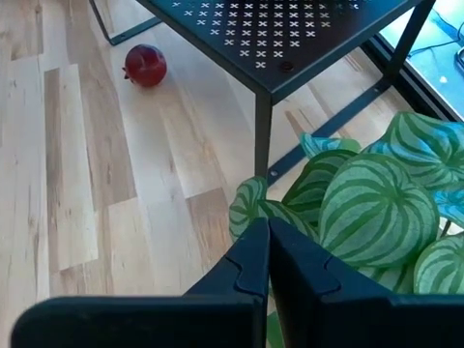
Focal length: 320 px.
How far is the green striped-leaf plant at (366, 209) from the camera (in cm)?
15.4
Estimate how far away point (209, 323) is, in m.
0.035
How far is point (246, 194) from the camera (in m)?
0.236
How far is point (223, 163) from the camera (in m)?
0.331
